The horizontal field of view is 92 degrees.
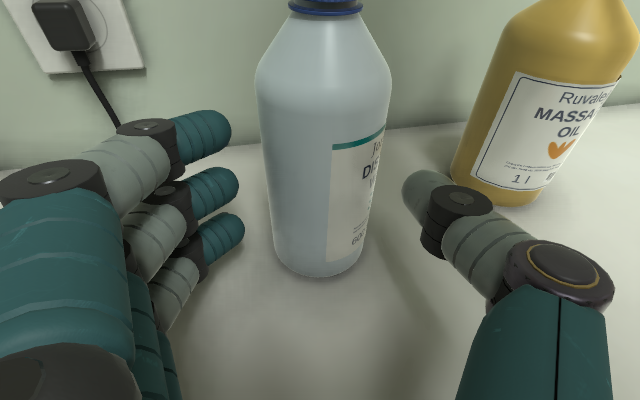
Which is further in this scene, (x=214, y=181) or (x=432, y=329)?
(x=432, y=329)

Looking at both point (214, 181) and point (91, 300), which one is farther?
point (214, 181)

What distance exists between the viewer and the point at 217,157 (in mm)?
357

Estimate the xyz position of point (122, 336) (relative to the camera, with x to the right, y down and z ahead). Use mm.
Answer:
(-42, 29, 65)

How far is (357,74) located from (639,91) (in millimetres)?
596

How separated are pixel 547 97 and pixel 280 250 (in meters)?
0.231

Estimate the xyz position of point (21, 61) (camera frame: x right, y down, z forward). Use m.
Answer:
(-0.265, -0.123, 0.273)

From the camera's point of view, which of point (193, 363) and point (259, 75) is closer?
point (259, 75)

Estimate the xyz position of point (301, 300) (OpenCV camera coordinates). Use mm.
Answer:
(-14, 74, 227)

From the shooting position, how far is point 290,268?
0.789 ft

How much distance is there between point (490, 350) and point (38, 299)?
116mm

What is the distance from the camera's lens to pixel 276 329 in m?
0.211

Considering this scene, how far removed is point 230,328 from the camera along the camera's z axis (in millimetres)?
210

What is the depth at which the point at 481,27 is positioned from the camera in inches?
13.80

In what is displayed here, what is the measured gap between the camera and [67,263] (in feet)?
0.227

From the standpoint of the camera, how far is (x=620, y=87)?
0.463 m

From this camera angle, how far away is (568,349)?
0.088 meters

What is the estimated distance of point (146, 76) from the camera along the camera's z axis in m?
0.304

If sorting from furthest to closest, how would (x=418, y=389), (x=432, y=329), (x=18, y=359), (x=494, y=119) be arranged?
(x=494, y=119) > (x=432, y=329) > (x=418, y=389) > (x=18, y=359)

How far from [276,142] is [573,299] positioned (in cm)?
14.2

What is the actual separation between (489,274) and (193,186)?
0.158 metres

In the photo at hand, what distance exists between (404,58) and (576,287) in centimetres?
31.2

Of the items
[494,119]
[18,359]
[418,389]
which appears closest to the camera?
[18,359]
